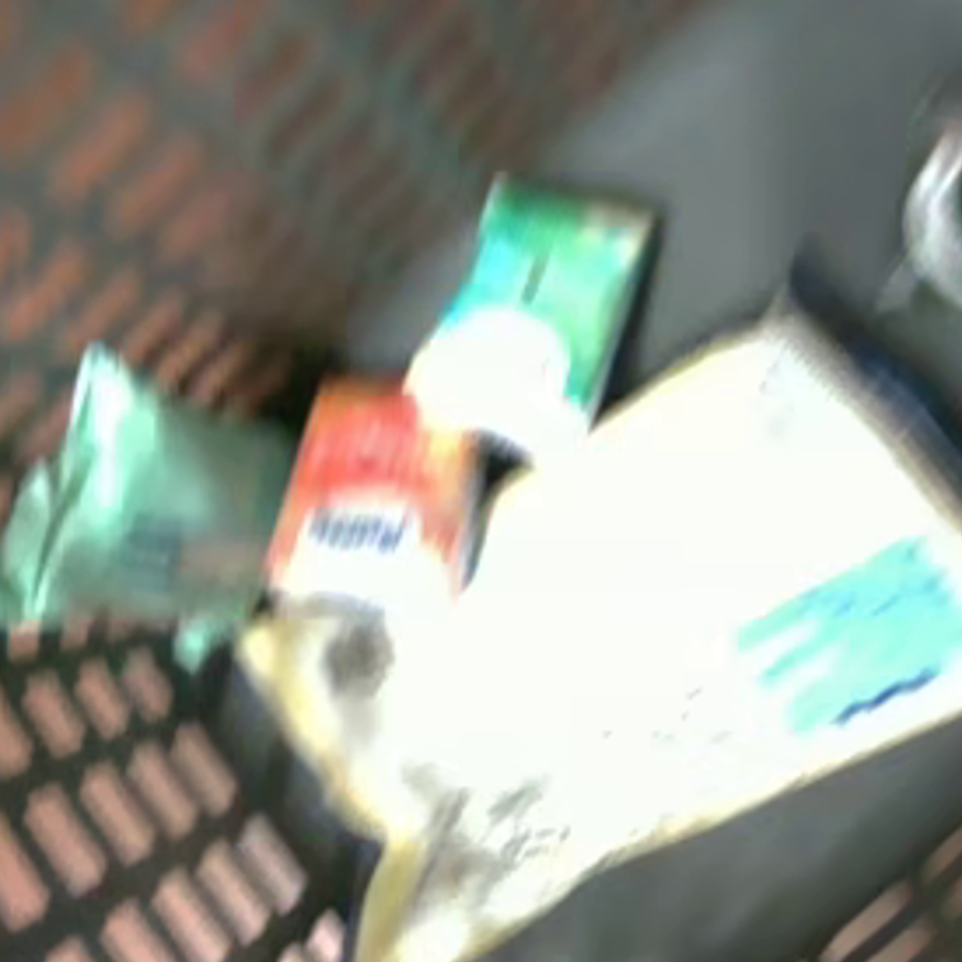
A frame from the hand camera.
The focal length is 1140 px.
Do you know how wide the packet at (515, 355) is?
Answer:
Approximately 5.0 centimeters.
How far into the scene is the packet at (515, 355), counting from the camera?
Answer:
Maybe 34.7 centimeters.
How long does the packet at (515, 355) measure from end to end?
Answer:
close to 8.0 centimeters
